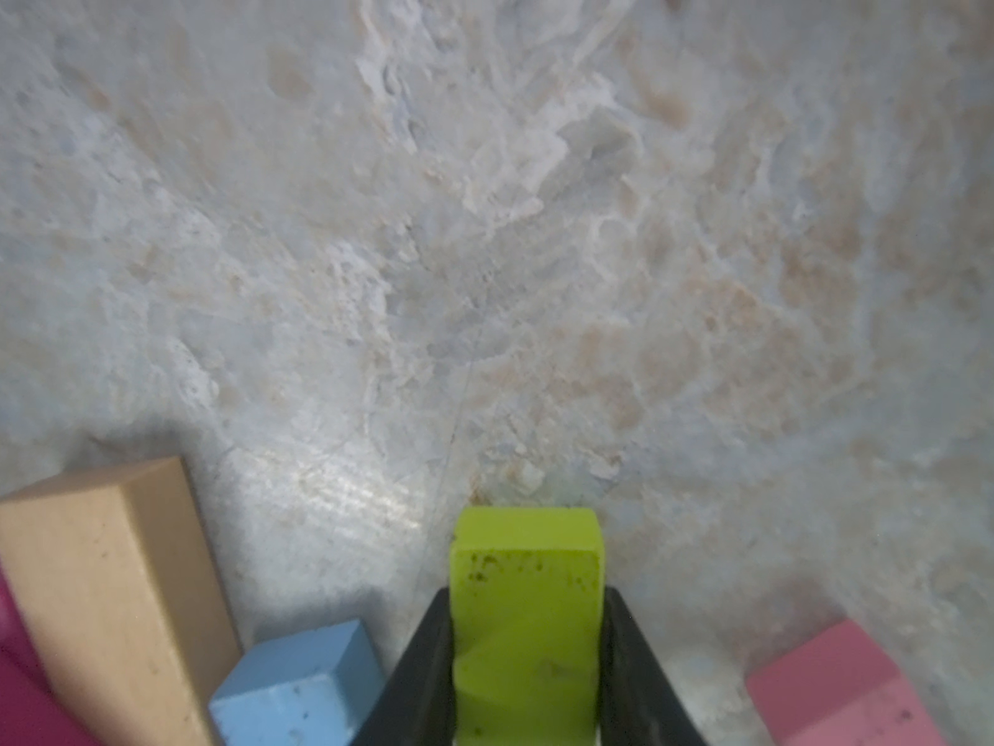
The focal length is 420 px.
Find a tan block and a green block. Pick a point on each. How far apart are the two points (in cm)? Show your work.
Tan block: pixel (97, 537), depth: about 8.3 cm
Green block: pixel (527, 555), depth: about 7.9 cm
Offset in the image plane: about 8.6 cm
Depth offset = 8.3 - 7.9 = 0.4 cm
Total distance = sqrt(offset in the image plane^2 + depth offset^2) = sqrt(8.6^2 + 0.4^2) = 8.6 cm
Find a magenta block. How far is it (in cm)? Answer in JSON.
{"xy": [834, 695], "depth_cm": 8.8}
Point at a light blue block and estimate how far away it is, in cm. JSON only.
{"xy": [299, 692], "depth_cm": 9.0}
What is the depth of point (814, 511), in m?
0.096
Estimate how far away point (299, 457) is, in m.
0.094
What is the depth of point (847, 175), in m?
0.083
